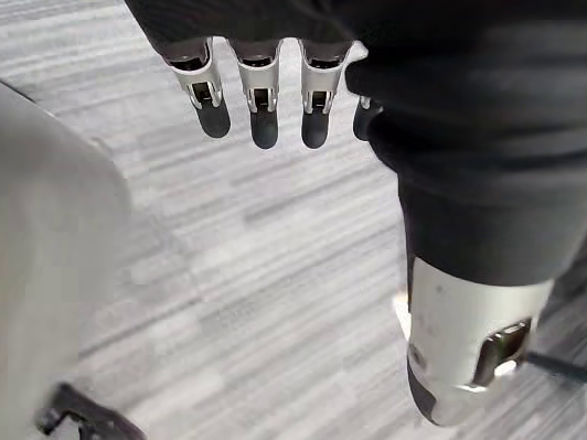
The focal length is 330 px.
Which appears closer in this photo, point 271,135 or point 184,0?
point 184,0

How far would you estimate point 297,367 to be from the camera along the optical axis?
607mm

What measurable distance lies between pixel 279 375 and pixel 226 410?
4.08 inches

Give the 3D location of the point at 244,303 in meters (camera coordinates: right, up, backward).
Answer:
(-0.084, -0.144, -0.573)

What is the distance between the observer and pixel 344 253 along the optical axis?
2.078 ft

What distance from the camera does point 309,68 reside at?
0.484 feet

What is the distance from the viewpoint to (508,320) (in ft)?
0.243

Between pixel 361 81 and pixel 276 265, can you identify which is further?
pixel 276 265

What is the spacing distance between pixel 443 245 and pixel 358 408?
2.290ft

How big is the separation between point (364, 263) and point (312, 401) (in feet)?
0.912

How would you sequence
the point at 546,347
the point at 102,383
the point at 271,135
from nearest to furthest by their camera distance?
the point at 271,135 < the point at 102,383 < the point at 546,347

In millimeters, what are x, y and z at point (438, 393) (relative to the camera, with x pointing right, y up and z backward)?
(41, -49, -94)

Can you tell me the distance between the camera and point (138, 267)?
0.519 meters

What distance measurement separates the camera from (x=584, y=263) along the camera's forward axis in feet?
2.990

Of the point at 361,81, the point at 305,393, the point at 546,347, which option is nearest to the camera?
the point at 361,81

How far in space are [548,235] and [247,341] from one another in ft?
1.862

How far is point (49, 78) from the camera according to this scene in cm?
49.1

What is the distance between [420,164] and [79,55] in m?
0.607

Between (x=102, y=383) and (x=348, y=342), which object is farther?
(x=348, y=342)

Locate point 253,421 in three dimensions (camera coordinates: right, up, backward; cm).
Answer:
(-7.0, -35.3, -58.2)

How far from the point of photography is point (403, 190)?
0.247 feet

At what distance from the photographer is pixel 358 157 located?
64.3 cm

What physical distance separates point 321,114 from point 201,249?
42.4cm
